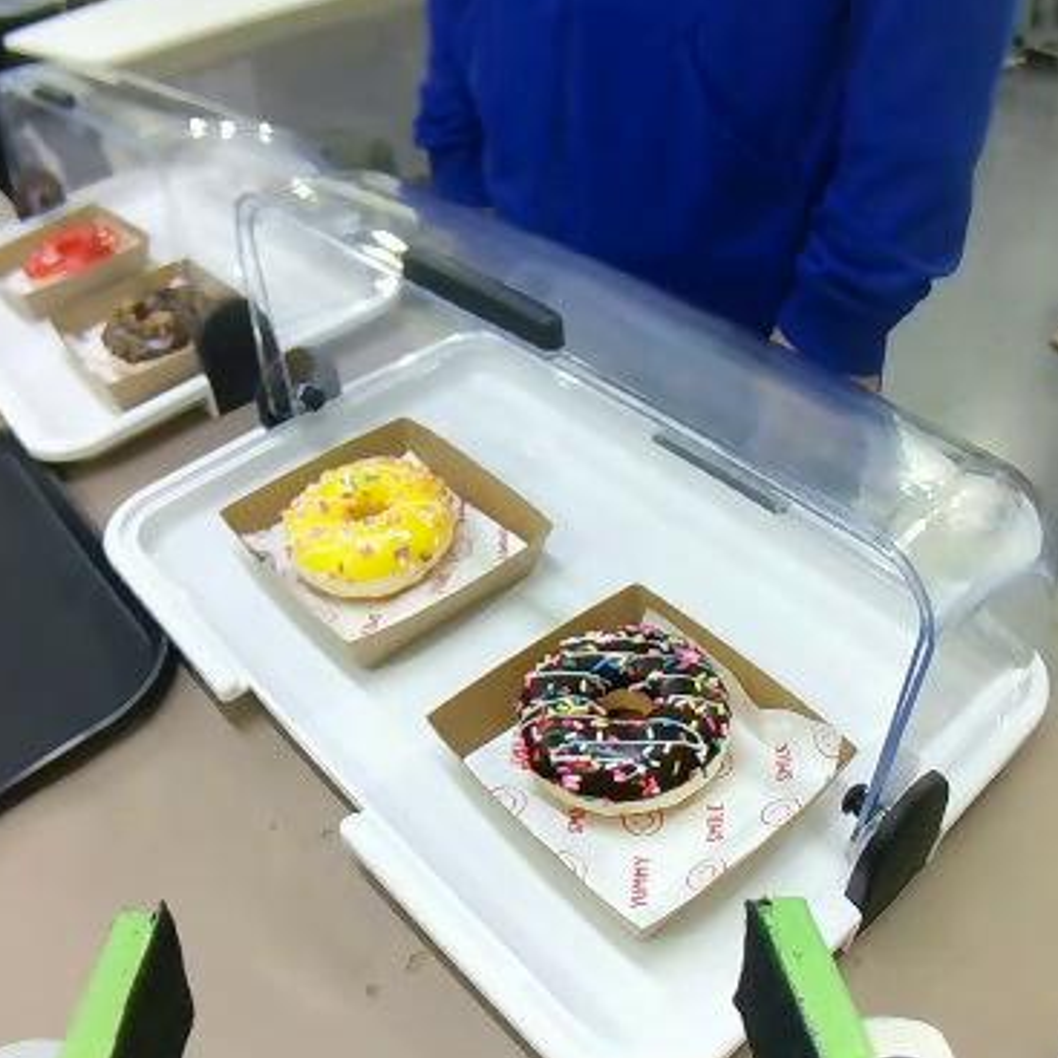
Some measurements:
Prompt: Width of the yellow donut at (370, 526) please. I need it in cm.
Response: 9.1 cm.

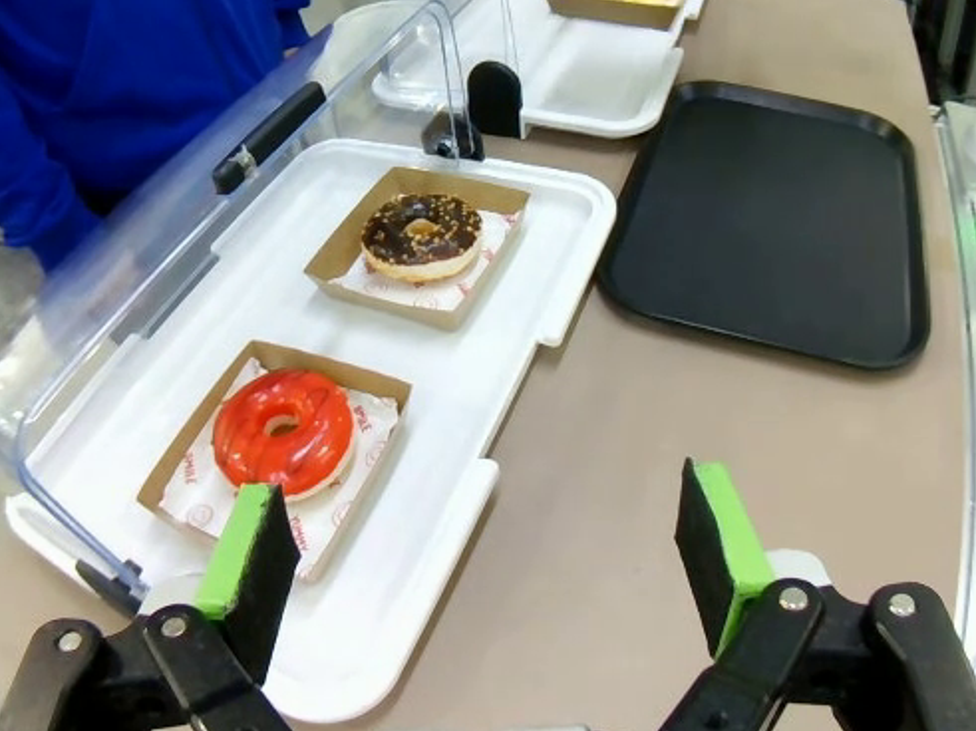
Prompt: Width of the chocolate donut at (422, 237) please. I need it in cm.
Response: 9.2 cm.

